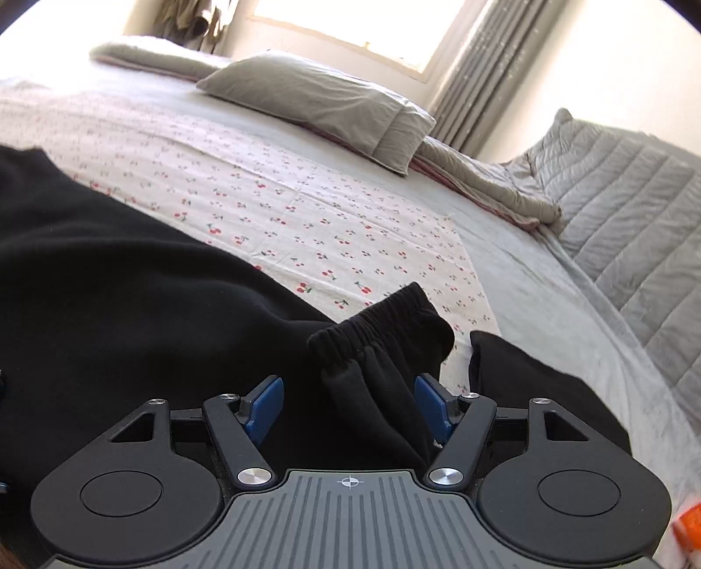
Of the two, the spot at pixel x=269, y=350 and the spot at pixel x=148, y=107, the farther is the spot at pixel x=148, y=107.
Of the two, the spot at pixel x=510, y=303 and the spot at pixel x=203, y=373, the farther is the spot at pixel x=510, y=303.
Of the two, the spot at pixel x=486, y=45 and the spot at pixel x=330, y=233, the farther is the spot at pixel x=486, y=45.
